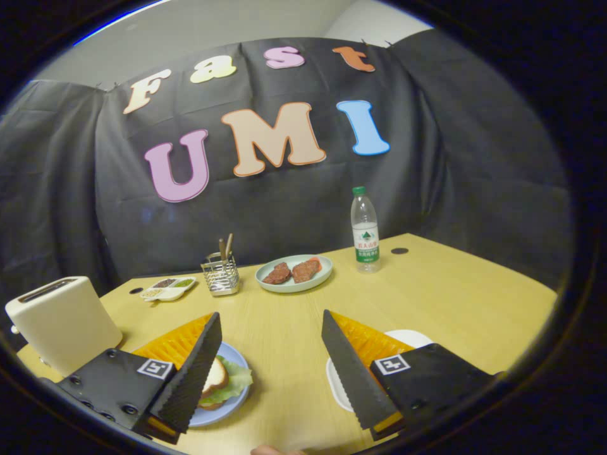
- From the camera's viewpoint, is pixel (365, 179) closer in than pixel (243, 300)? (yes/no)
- No
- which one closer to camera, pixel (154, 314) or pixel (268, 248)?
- Pixel (154, 314)
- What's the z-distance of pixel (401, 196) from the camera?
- 83.6 centimeters
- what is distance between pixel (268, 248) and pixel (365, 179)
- 53.1 centimeters
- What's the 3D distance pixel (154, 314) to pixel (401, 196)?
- 100.3 centimeters
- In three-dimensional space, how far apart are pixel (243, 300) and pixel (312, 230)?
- 48.3 centimeters
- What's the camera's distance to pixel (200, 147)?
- 74.8 centimeters
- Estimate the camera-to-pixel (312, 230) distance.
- 84.9 centimeters
